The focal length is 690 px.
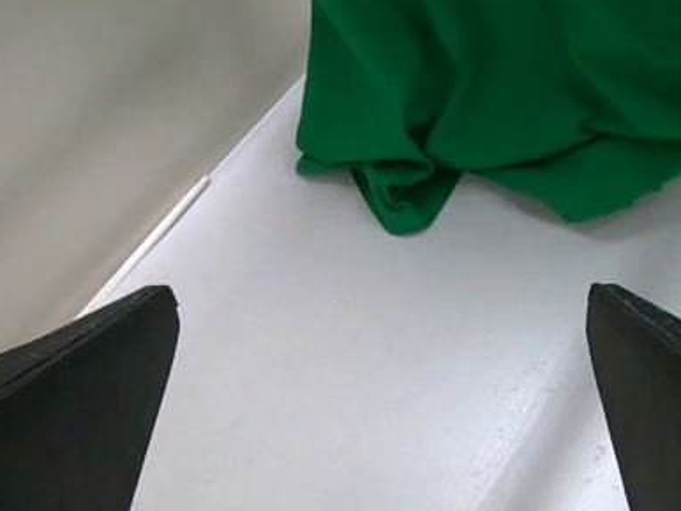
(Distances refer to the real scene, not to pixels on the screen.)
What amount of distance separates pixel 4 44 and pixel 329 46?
25.0cm

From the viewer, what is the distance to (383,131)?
0.576m

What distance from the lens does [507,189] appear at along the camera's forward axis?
0.587 meters

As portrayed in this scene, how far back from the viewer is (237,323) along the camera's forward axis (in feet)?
1.959

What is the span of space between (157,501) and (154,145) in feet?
1.069

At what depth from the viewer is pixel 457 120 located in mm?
552

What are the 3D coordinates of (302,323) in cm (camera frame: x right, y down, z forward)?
(-3.0, 5.5, 57.7)

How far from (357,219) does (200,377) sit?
0.189 metres

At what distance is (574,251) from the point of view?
534 mm

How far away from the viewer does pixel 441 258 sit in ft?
1.866

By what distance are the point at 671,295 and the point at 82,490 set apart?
470 millimetres

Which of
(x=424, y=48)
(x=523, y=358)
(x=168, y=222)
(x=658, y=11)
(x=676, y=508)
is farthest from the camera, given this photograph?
(x=168, y=222)

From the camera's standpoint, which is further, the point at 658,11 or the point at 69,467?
the point at 658,11

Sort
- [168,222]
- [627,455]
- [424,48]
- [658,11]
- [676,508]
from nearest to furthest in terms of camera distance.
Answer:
[676,508]
[627,455]
[658,11]
[424,48]
[168,222]

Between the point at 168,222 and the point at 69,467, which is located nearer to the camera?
the point at 69,467

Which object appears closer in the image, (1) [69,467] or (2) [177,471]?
(1) [69,467]

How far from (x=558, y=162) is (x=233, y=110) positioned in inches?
13.95

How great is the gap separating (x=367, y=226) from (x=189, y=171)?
0.716 feet

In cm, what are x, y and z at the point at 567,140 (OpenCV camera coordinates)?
(17.9, -9.1, 52.7)

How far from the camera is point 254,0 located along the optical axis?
0.696m

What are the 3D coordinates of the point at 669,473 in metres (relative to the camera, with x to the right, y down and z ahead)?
(0.051, 0.034, 0.103)

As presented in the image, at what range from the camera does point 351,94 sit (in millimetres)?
591

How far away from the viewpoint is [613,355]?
13.0 cm
